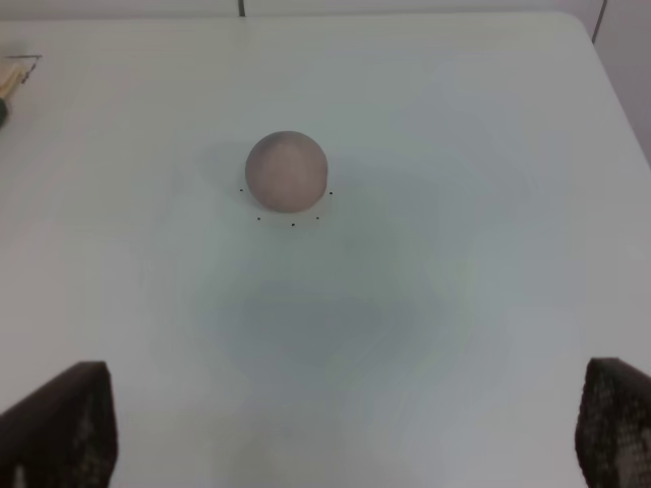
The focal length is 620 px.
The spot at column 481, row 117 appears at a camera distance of 60cm.
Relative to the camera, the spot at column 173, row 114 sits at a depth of 61cm.
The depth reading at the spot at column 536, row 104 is 62cm.
